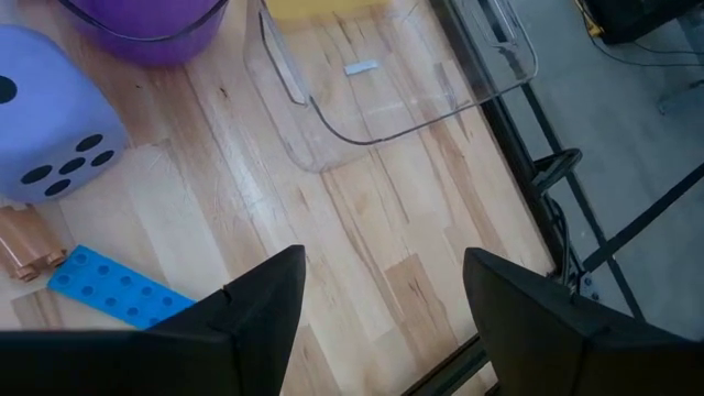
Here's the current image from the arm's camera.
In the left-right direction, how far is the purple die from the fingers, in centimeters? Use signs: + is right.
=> -17.8
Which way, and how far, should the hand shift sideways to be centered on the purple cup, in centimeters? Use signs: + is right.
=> -14.0
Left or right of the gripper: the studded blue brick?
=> left
